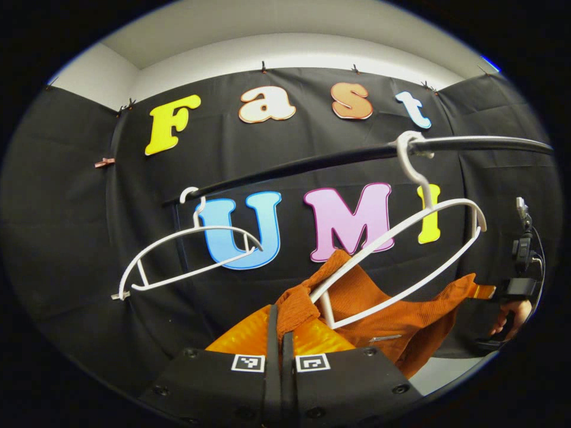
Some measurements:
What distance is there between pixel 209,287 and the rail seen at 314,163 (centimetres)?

76.0 centimeters

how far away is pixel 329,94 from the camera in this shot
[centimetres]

73.1 centimeters

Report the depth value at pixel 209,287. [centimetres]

72.7 centimeters

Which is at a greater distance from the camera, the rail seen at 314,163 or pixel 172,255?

pixel 172,255

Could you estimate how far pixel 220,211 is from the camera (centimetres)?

70.6 centimeters

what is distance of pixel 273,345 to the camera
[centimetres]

7.8 centimeters

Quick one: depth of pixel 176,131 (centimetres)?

69.5 centimeters

